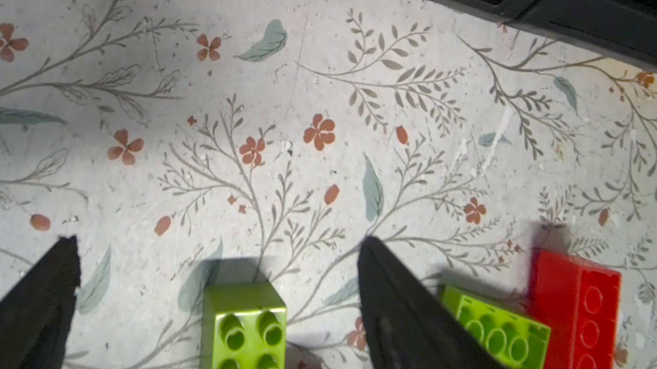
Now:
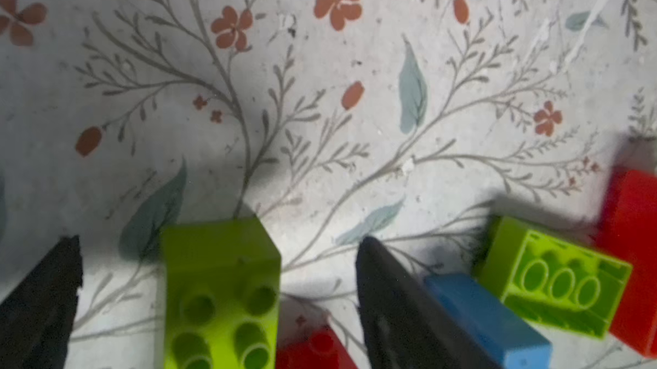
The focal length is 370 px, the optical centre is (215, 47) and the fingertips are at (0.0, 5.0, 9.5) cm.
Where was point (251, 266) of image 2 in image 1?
[268, 311]
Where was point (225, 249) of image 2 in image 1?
[249, 301]
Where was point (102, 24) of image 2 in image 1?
[175, 150]
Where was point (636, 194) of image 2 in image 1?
[550, 270]
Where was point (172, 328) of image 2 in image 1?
[217, 357]
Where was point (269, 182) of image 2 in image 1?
[277, 255]
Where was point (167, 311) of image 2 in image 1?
[209, 349]
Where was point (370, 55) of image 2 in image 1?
[341, 166]
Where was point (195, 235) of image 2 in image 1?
[228, 292]
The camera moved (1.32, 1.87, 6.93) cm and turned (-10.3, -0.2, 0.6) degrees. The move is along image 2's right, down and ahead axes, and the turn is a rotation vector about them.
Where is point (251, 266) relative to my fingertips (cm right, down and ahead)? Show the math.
In image 1: (268, 311)
Lens distortion: small, but non-square pixels can throw off triangulation
Depth: about 9.7 cm
Right of the camera: about 1.0 cm
Down from the camera: about 5.4 cm
Offset = (right, down, depth) - fingertips = (1.0, 5.4, 9.7) - (0.0, 5.0, 9.5) = (1.0, 0.4, 0.2) cm
If I closed now, would that point be between the fingertips? yes
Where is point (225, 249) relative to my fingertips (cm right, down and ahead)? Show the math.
In image 1: (249, 301)
Lens distortion: small, but non-square pixels can throw off triangulation
Depth: about 10.1 cm
Right of the camera: about 0.3 cm
Down from the camera: about 5.2 cm
Offset = (right, down, depth) - fingertips = (0.3, 5.2, 10.1) - (0.0, 5.0, 9.5) = (0.3, 0.2, 0.6) cm
If I closed now, would that point be between the fingertips? yes
